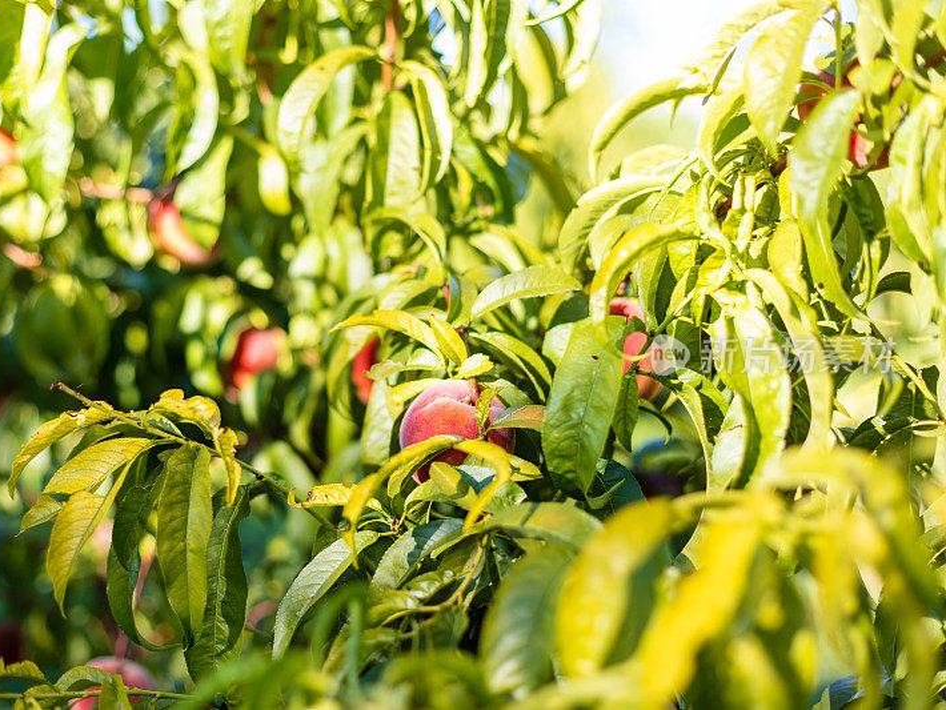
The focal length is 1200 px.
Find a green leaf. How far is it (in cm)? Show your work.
Location: (820, 187)
Endpoints: (822, 293), (830, 93)
Span in the image = sqrt((830 - 822)**2 + (293 - 93)**2) = 200 px
True span ~ 10.2 cm
Distance = focal length * true span / span in the image = 1200 * 10.2 / 200 = 61.2 cm
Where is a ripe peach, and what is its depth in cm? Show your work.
Location: (449, 420)
Endpoints: (399, 428), (501, 412)
Span in the image = sqrt((501 - 399)**2 + (428 - 412)**2) = 103 px
True span ~ 7.0 cm
Distance = focal length * true span / span in the image = 1200 * 7.0 / 103 = 81.6 cm
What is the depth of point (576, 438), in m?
0.694
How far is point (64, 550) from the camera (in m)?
0.700
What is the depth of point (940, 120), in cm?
61.1
